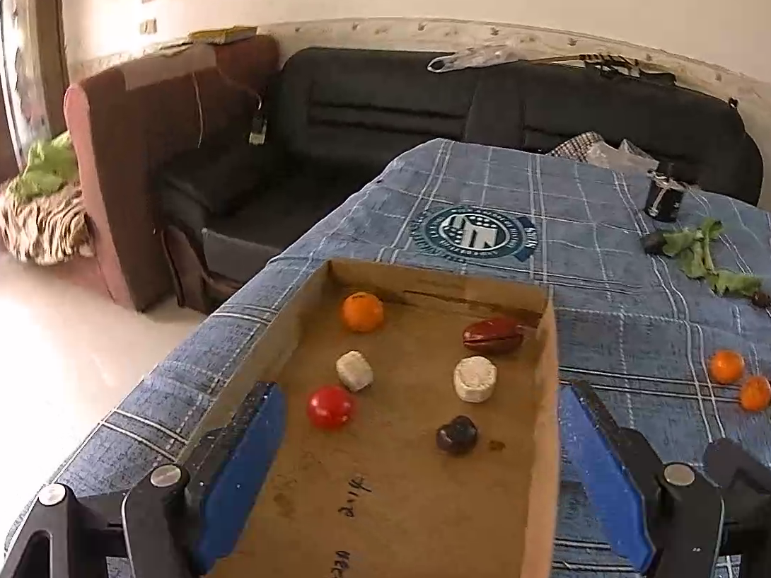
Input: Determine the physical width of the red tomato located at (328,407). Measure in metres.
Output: 0.030
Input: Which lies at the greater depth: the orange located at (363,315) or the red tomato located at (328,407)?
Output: orange
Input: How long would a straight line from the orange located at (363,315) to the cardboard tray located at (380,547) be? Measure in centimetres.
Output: 18.7
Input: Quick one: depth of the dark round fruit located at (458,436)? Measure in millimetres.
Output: 255
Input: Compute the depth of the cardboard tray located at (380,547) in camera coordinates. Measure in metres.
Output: 0.205
